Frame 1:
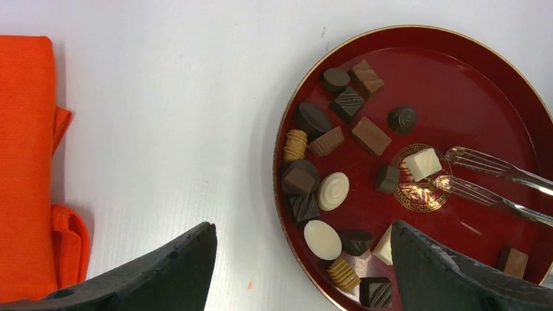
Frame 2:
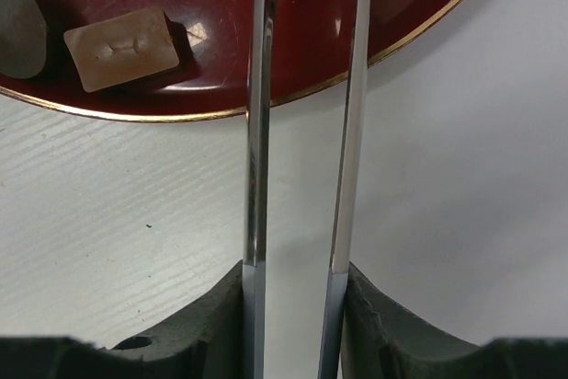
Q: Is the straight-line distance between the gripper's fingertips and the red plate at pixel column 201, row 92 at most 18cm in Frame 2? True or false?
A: True
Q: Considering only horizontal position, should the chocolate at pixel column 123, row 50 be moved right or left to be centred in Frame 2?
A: right
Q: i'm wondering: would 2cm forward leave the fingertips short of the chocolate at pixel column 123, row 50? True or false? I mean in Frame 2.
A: True
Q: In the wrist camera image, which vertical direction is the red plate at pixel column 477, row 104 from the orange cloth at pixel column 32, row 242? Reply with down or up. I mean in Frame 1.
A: up
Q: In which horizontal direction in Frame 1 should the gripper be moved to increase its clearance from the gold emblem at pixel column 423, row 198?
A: left
